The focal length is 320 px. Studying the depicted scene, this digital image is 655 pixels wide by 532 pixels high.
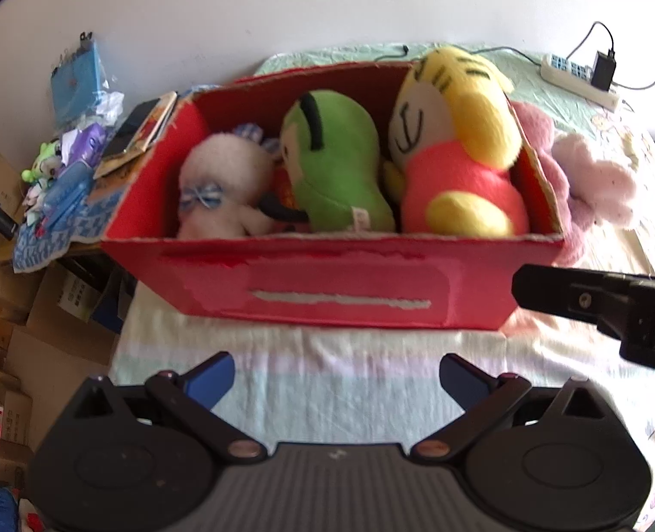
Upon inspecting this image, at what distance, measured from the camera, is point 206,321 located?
0.928 ft

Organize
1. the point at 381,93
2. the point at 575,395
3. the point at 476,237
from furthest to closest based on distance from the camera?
the point at 381,93 → the point at 476,237 → the point at 575,395

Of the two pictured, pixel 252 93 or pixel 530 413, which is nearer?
pixel 530 413

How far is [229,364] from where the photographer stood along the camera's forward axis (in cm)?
12.2

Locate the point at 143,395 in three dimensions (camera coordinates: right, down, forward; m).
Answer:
(-0.057, 0.039, 0.081)

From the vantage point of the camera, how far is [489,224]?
0.443 ft

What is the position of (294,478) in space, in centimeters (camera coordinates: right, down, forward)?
(-0.7, 3.9, 5.0)

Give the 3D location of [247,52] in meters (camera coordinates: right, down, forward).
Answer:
(-0.184, -0.483, 0.589)

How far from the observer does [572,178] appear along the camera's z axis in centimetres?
23.1

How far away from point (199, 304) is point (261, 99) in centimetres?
20.1

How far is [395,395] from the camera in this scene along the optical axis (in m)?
0.221

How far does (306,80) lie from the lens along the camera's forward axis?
10.09 inches

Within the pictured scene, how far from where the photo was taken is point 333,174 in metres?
0.196

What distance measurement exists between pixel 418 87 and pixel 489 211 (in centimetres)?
10.6

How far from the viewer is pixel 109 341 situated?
1.121 metres

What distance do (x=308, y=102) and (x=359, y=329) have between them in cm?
17.3

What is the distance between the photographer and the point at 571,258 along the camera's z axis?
21.3 cm

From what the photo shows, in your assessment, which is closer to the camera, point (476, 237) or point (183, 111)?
point (476, 237)

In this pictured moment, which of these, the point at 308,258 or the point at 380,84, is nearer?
the point at 308,258

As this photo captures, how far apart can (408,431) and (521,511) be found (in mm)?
189

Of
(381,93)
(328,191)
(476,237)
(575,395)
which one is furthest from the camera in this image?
(381,93)

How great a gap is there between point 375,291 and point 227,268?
90 mm

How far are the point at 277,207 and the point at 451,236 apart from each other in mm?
114
